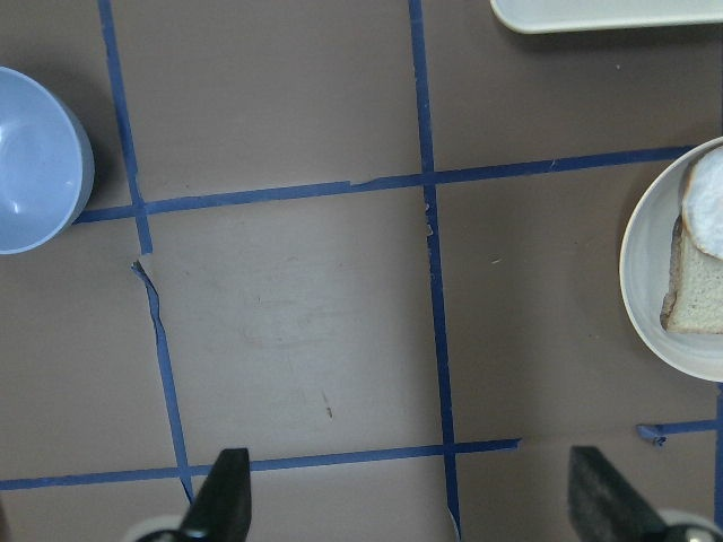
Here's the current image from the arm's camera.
**Question:** What's the lateral misalignment of the bread at pixel <694, 298> relative to the jaws?
**Answer:** 0.252 m to the right, approximately.

**Question:** To get my fingers lined up with the plate at pixel <694, 355>, which way and how far do I move sideways?
**Answer:** Probably 0.261 m to the right.

**Question:** What's the depth of the plate at pixel <694, 355> in this frame?
**Answer:** 0.437 m from the camera.

